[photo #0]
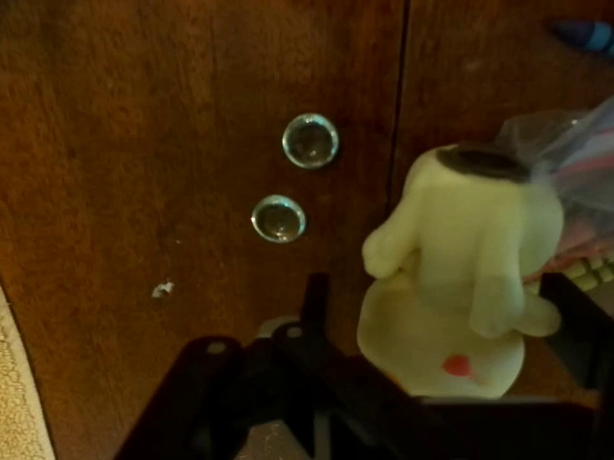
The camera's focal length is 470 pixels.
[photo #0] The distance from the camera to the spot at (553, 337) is 5.5 inches.
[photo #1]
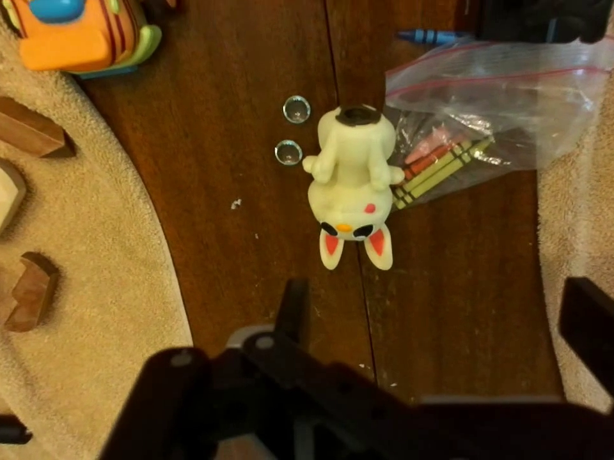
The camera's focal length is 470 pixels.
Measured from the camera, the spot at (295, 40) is 12.5 inches away.
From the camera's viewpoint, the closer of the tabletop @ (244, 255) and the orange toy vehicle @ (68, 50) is the orange toy vehicle.
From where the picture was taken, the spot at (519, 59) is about 9.9 inches away.
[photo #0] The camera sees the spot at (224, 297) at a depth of 8.0 inches.
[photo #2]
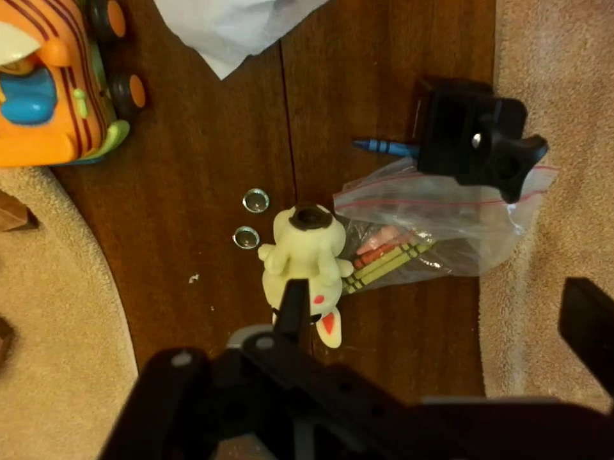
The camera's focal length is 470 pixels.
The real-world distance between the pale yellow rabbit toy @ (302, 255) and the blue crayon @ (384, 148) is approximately 3.7 inches.
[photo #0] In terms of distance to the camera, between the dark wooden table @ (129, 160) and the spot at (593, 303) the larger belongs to the dark wooden table @ (129, 160).
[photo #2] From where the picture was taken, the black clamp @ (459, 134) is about 10.1 inches away.
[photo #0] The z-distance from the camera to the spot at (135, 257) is 7.7 inches.
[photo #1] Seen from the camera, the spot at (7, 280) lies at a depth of 16.3 inches.
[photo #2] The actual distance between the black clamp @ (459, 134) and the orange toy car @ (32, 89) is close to 9.6 inches.
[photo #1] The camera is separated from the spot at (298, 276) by 15.9 inches.
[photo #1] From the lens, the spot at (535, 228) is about 14.3 inches away.
